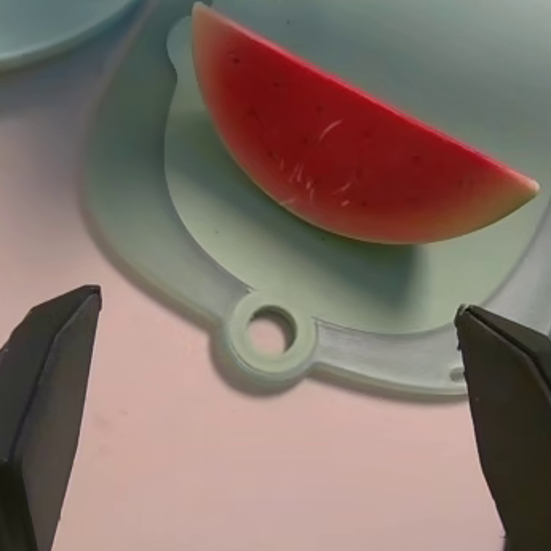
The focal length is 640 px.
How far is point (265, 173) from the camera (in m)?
0.217
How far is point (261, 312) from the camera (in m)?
0.225
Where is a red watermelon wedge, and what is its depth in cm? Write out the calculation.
Position in the image: (342, 158)
Edges: (198, 82), (474, 229)
Span in the image = sqrt((474 - 198)^2 + (229 - 82)^2) = 313 px
Physical span ≈ 10.1 cm
Depth = focal length * physical span / span in the image = 640 * 10.1 / 313 = 20.7 cm
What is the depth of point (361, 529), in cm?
20.5
